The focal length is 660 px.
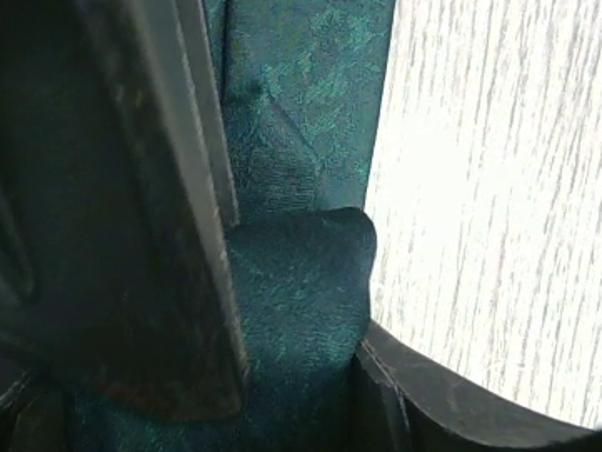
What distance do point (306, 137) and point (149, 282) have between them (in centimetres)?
8.3

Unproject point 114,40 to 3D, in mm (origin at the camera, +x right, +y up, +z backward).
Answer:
(-14, 13, -46)

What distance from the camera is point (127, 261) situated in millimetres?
67

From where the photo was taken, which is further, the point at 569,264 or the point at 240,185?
the point at 569,264

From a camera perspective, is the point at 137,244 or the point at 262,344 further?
the point at 262,344

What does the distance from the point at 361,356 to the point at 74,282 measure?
51 millimetres

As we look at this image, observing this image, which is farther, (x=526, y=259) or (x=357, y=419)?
(x=526, y=259)

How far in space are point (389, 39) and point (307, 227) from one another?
0.195 ft

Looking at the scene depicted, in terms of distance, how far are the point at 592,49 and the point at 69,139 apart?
0.461ft

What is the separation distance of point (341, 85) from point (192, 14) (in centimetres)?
5.4

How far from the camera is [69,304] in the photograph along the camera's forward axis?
7.2 centimetres

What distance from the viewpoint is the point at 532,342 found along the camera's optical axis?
169 millimetres

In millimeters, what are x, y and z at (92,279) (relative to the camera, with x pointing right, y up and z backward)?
(-23, -6, -69)

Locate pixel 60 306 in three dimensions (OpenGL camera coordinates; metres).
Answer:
(-0.028, -0.009, -0.073)

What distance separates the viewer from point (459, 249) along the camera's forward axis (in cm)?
16.2

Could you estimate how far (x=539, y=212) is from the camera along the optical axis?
164 millimetres

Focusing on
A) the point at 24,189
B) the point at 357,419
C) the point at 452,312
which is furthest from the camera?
the point at 452,312

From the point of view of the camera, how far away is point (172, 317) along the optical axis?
7.5cm

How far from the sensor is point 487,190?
0.161m

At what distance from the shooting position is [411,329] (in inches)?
6.45

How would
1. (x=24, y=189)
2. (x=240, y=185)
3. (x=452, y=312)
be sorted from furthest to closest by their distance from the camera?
1. (x=452, y=312)
2. (x=240, y=185)
3. (x=24, y=189)

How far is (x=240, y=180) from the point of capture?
140 millimetres
